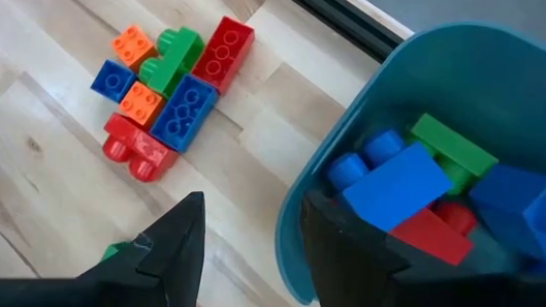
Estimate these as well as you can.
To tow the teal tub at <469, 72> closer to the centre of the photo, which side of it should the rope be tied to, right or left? left
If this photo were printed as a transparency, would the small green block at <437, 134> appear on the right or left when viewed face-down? left
